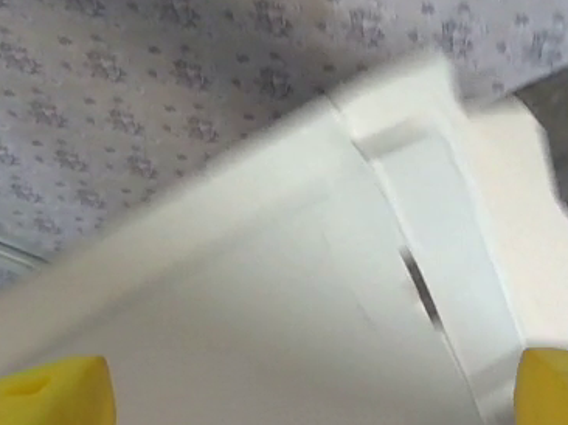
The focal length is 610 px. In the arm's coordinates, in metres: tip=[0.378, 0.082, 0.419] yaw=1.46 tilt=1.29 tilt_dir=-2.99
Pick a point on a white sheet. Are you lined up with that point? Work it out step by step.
White sheet: at (275, 354)
Spot straight below the gripper: below the picture
Offset right in the picture ≈ -0.087 m
Offset up in the picture ≈ 0.058 m
Picture right, in the arm's axes = (cos(yaw), sin(yaw)) = (cos(1.46), sin(1.46)) = (0.111, 0.994)
Picture up, in the arm's axes = (-sin(yaw), cos(yaw)) = (-0.994, 0.111)
Move = offset right · picture right + offset up · picture up = -0.087 · (0.111, 0.994) + 0.058 · (-0.994, 0.111) = (-0.067, -0.080) m
New position = tip + move = (0.378, 0.082) + (-0.067, -0.080) = (0.311, 0.002) m
Distance to move = √((-0.067)² + (-0.080)²) = 0.104 m
Lined up (within 0.02 m)? 0.104 ≥ 0.02, so no
